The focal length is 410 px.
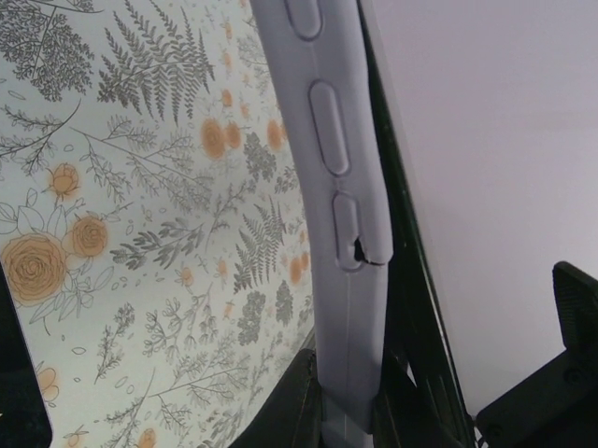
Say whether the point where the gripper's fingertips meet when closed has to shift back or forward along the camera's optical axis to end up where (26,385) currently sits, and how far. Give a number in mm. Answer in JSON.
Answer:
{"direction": "forward", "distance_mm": 137}

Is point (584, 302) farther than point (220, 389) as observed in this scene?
No

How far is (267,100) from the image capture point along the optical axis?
21.20 inches

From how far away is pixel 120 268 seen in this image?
30.3 centimetres

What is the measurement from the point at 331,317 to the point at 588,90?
70.9 centimetres

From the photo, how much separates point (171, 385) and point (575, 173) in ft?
2.144

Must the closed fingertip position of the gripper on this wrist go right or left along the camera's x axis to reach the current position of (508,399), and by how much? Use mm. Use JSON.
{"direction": "right", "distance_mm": 77}

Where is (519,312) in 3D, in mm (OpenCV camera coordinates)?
(411, 164, 713)

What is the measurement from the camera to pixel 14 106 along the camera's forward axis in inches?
9.43

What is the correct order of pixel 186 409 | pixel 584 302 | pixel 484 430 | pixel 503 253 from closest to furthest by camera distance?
1. pixel 584 302
2. pixel 484 430
3. pixel 186 409
4. pixel 503 253

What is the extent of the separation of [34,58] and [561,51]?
66.1 centimetres

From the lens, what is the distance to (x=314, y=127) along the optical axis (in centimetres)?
5.2

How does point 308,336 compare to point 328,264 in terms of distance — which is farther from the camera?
point 308,336

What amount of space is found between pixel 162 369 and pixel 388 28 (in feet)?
1.951

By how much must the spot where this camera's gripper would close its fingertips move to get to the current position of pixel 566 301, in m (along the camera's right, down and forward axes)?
(0.073, -0.010, 0.025)

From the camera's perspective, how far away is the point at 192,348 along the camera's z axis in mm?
372

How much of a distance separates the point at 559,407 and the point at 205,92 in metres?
0.382

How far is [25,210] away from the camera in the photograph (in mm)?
243

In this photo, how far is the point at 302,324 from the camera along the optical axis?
24.29 inches

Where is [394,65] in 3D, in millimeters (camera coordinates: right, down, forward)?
(161, -265, 662)

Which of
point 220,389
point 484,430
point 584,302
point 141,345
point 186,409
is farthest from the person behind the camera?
point 220,389

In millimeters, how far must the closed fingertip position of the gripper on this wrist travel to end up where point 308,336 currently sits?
555

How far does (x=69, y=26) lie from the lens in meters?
0.273

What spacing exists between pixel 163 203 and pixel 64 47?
0.420 feet

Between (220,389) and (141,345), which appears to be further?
(220,389)

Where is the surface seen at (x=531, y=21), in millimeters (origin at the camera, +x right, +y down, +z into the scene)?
(352, -309, 576)

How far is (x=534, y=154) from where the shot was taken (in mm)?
627
